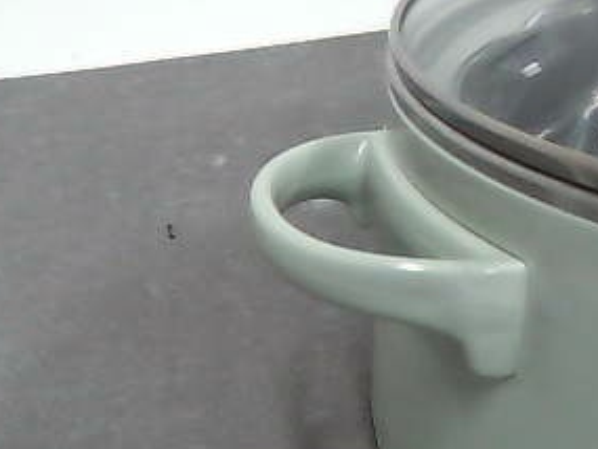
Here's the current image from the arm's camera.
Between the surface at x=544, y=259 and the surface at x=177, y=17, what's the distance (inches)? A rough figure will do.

About 24 in.

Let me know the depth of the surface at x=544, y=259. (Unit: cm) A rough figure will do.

About 17 cm.

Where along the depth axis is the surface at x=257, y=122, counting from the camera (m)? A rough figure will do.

About 0.61 m.

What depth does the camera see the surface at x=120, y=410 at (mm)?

About 351 mm.

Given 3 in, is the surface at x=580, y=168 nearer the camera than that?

Nope.

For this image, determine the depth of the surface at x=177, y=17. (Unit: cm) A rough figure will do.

About 74 cm.

